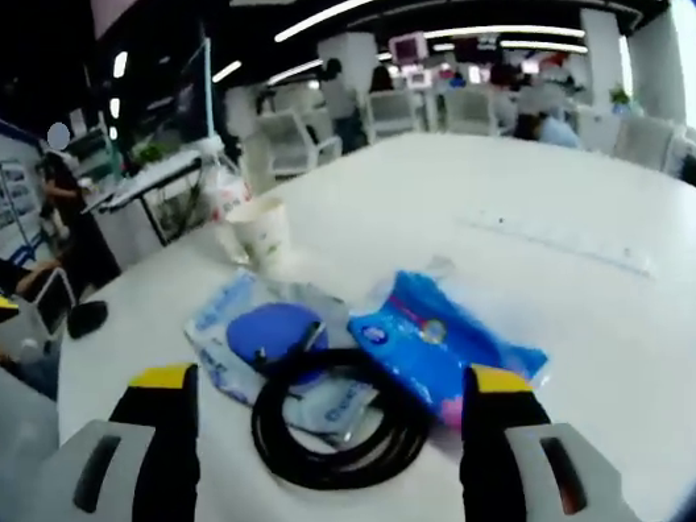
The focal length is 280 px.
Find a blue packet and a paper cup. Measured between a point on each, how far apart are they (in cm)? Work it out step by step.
Blue packet: at (423, 336), depth ~ 18.3 cm
Paper cup: at (259, 224), depth ~ 30.5 cm
Difference in the image plane ~ 16.8 cm
Depth difference = 30.5 - 18.3 = 12.2 cm
Total distance = sqrt(difference in the image plane**2 + depth difference**2) = sqrt(16.8**2 + 12.2**2) = 20.8 cm
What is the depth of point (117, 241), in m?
1.46
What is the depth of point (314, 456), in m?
0.13
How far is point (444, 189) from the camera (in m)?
0.46
